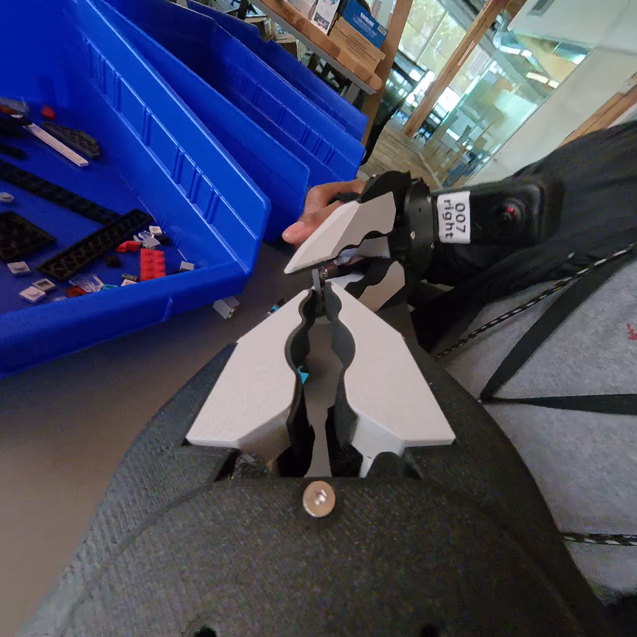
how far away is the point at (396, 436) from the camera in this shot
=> Maybe 65 millimetres.
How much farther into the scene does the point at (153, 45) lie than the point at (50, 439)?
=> The point at (153, 45) is farther by 96 millimetres.
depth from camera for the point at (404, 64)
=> I'd say 1786 millimetres.
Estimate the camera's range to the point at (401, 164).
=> The point at (401, 164) sits about 4575 millimetres away.
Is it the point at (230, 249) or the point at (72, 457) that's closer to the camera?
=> The closer one is the point at (72, 457).
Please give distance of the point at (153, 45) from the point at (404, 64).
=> Somewhere around 2251 millimetres.
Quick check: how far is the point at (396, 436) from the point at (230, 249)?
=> I'd say 184 millimetres.
